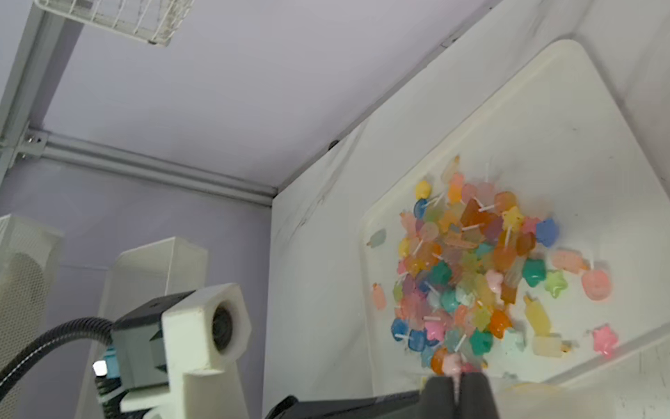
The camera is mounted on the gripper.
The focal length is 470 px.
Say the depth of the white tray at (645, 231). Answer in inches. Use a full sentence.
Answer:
Along the camera's viewing axis, the white tray at (645, 231) is 12.8 in out.
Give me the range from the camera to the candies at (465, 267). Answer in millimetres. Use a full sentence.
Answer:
The distance between the lens and the candies at (465, 267) is 466 mm.
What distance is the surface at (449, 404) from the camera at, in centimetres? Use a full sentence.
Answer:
From where the picture was taken, the surface at (449, 404) is about 8.7 cm away.
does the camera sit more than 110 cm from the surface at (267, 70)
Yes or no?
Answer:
No
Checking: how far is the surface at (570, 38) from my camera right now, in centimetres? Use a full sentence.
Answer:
The distance between the lens and the surface at (570, 38) is 41.3 cm.
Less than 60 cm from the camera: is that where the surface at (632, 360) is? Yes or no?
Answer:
Yes
